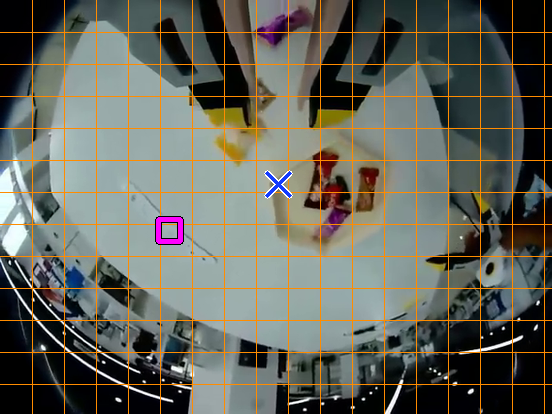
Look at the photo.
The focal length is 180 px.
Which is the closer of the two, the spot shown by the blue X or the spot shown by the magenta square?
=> spot shown by the blue X
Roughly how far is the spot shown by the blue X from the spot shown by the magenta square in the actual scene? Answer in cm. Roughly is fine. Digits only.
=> 29
